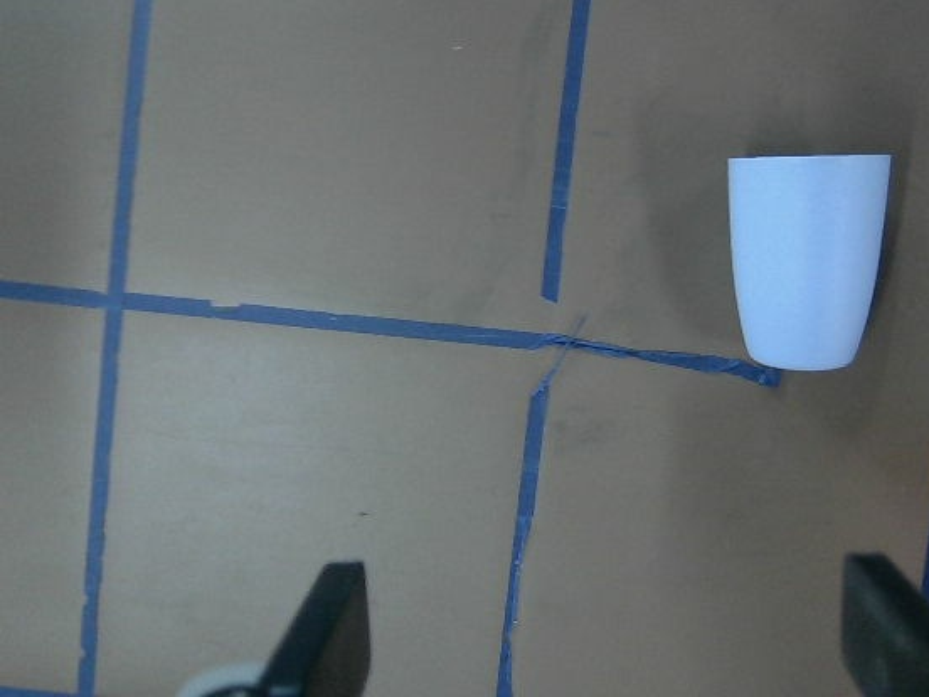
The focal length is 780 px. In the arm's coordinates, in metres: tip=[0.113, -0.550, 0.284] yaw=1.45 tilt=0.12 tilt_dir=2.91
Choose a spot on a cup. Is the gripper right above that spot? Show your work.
Cup: at (805, 212)
Spot straight below the gripper: (562, 403)
Offset right in the picture ≈ 0.117 m
Offset up in the picture ≈ 0.098 m
Picture right, in the arm's axes = (cos(yaw), sin(yaw)) = (cos(1.45), sin(1.45)) = (0.121, 0.993)
Picture up, in the arm's axes = (-sin(yaw), cos(yaw)) = (-0.993, 0.121)
Move = offset right · picture right + offset up · picture up = 0.117 · (0.121, 0.993) + 0.098 · (-0.993, 0.121) = (-0.083, 0.128) m
Goal = tip + move = (0.113, -0.550) + (-0.083, 0.128) = (0.030, -0.422) m
Length of the move = √((-0.083)² + 0.128²) = 0.153 m
Lined up (within 0.02 m)? 0.153 ≥ 0.02, so no
